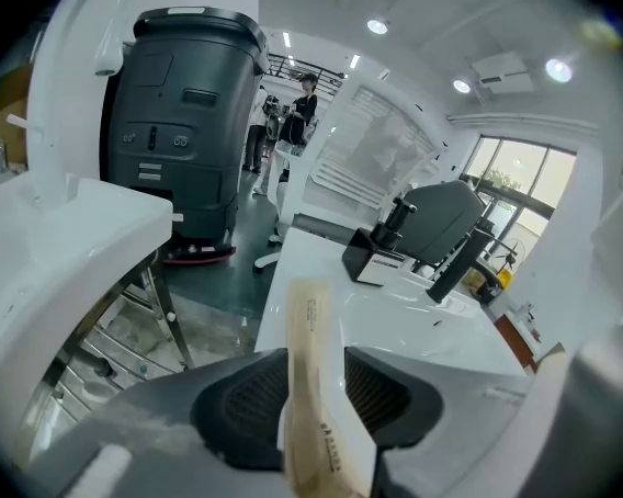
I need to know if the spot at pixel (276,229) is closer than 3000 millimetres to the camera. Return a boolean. true
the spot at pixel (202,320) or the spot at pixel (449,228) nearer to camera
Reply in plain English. Of the spot at pixel (202,320) and the spot at pixel (449,228), the camera is closer to the spot at pixel (202,320).
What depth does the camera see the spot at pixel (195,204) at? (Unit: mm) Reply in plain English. From the lens, the spot at pixel (195,204) is about 565 millimetres away.
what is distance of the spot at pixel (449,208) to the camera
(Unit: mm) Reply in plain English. The depth of the spot at pixel (449,208) is 578 millimetres.
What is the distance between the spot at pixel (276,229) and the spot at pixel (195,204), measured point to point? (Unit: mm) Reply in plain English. The segment joining the spot at pixel (276,229) and the spot at pixel (195,204) has a length of 611 millimetres.
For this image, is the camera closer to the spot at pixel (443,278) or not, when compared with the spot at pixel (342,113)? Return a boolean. true
